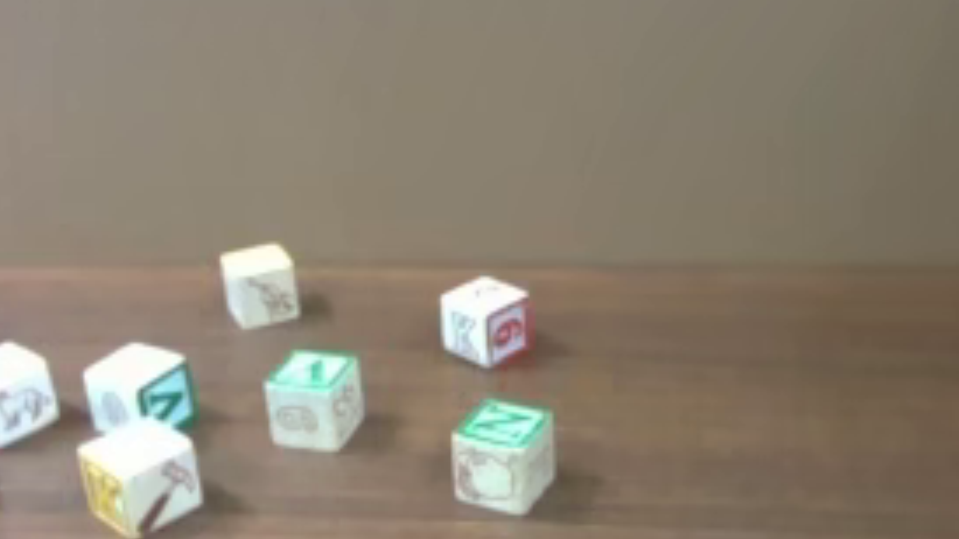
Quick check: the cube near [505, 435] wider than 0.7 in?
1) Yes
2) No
1

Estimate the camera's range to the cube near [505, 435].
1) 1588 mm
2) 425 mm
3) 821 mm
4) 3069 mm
2

